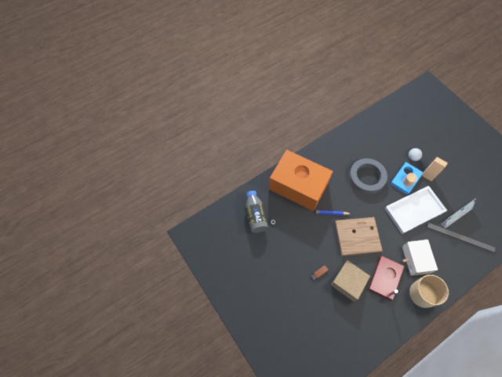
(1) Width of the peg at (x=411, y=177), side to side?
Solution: 1.2 inches
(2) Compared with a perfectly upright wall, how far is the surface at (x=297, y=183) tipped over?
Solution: 90°
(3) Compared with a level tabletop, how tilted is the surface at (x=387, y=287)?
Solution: 0°
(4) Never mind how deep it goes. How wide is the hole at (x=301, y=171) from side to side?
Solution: 1.8 inches
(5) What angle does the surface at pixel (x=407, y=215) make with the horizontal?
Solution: 0°
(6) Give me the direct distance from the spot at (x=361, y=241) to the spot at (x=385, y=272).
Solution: 4.2 inches
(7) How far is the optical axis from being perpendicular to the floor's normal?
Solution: 65°
